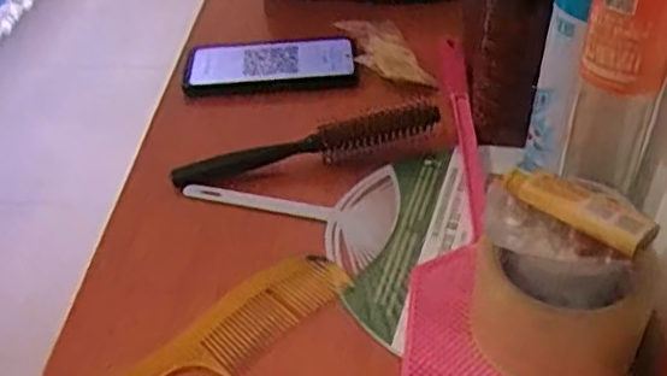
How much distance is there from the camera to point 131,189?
568 mm

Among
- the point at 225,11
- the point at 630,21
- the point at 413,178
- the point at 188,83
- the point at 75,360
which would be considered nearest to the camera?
the point at 630,21

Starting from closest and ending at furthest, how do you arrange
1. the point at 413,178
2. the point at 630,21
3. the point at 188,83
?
the point at 630,21 → the point at 413,178 → the point at 188,83

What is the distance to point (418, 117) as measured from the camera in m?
0.57

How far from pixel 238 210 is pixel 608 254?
0.28 meters

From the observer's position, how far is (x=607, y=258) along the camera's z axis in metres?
0.36

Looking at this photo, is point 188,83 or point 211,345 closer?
point 211,345

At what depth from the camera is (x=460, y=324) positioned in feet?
1.43

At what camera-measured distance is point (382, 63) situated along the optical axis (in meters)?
0.65

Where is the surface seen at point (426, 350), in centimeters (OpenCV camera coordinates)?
(5.6, 9.7, 42.3)

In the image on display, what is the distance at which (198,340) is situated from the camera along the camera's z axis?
1.442 ft

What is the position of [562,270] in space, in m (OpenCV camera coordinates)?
(0.118, 0.042, 0.362)

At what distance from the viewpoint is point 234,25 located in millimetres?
854

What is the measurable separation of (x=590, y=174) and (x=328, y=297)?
0.621 ft

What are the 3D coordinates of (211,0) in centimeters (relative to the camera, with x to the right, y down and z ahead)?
(-14.8, -22.7, 85.3)

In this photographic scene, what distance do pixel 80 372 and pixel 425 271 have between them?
0.23m

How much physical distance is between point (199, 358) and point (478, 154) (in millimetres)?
270

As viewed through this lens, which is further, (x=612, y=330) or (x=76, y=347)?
(x=76, y=347)

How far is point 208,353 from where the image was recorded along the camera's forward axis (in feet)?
1.42

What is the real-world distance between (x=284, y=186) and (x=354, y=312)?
15.8cm

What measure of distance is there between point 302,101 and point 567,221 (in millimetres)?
349

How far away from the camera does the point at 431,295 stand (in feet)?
1.49

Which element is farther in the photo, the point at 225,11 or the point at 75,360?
the point at 225,11
